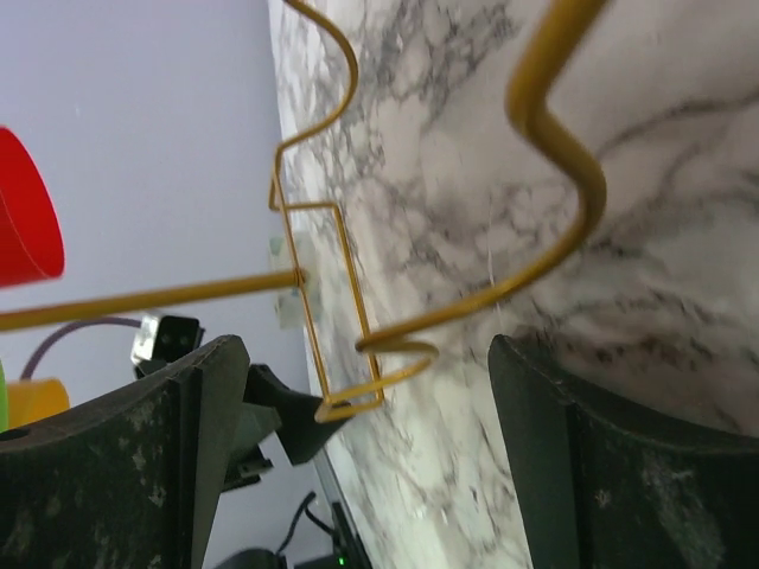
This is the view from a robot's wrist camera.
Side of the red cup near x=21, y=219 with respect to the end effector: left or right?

left

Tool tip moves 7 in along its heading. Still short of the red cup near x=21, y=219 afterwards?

no

